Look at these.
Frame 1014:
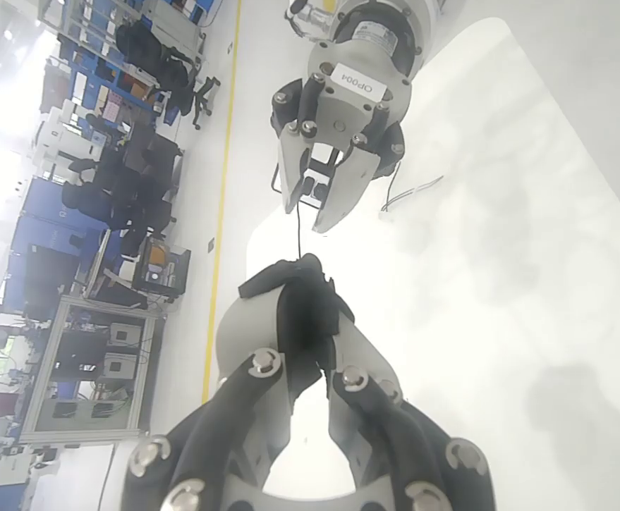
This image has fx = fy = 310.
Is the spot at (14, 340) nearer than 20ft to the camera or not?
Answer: Yes
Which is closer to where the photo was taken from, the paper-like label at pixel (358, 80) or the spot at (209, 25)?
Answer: The paper-like label at pixel (358, 80)
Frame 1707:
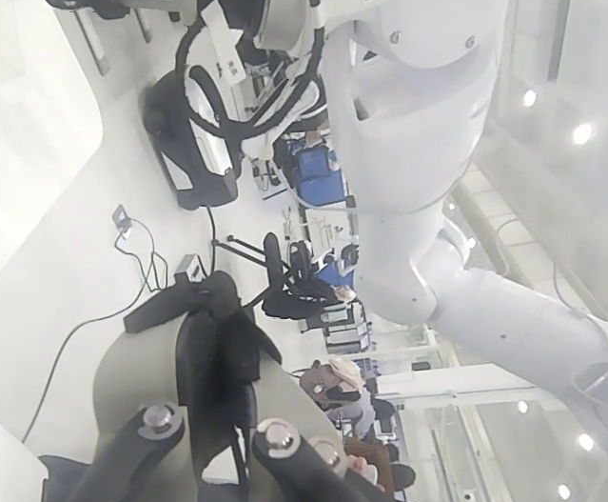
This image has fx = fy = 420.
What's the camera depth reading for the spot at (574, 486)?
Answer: 14.3ft
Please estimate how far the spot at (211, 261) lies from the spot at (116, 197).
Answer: 3.3ft
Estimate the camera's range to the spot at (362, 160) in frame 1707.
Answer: 1.1ft
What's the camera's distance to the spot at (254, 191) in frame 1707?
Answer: 13.7ft
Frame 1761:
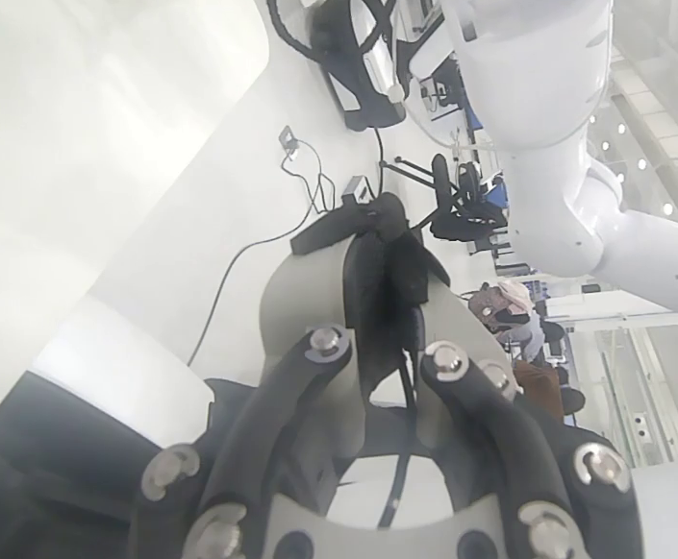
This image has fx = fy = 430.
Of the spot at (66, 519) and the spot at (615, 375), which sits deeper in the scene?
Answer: The spot at (615, 375)
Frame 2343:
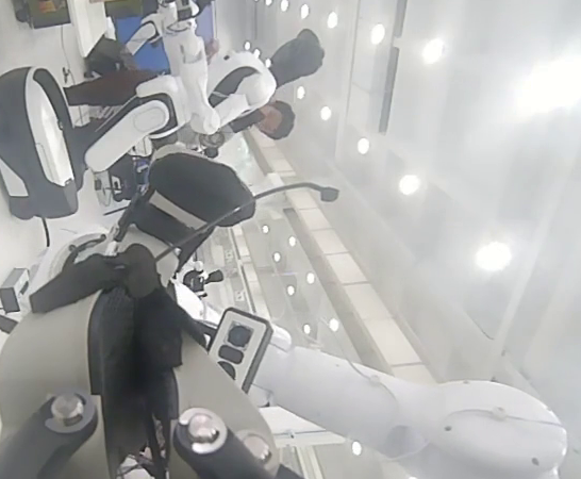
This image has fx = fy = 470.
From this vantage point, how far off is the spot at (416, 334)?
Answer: 19.9ft
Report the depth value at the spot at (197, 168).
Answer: 0.8ft
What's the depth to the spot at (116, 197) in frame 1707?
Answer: 5.9ft
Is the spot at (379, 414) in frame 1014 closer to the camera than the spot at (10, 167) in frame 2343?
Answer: Yes
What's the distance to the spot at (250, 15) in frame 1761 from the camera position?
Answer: 1.6ft
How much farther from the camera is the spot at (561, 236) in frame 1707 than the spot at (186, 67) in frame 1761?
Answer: 17.8ft
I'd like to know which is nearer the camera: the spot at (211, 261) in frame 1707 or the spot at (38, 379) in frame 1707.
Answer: The spot at (38, 379) in frame 1707
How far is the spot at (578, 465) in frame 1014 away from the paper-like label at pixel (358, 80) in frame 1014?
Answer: 1.1ft
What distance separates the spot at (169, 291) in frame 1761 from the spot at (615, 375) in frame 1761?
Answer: 16.1ft
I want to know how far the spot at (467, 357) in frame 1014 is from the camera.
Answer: 1.0ft
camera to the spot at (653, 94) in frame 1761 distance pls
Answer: 16.9ft
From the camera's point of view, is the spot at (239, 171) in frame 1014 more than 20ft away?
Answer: No
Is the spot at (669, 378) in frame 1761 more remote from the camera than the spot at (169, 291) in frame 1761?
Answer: Yes
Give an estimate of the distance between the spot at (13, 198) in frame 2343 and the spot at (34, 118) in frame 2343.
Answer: 1.4ft
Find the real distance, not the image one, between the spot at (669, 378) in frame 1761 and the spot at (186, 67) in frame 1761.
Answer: 18.2ft
